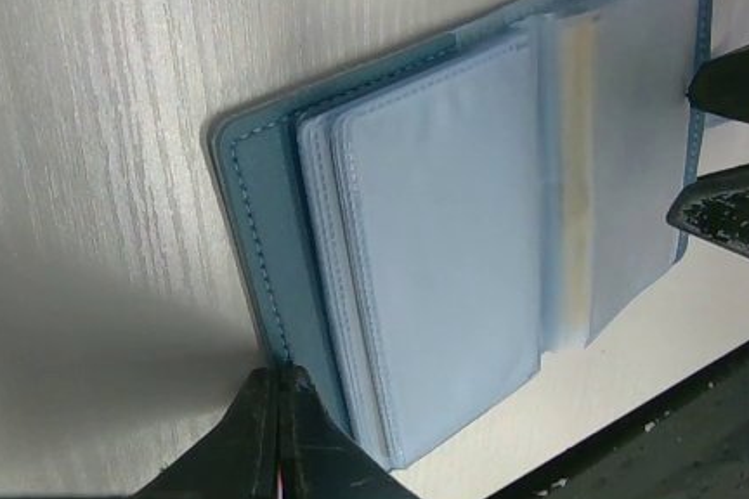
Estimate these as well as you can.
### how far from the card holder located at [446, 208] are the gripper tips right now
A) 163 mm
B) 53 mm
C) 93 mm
B)

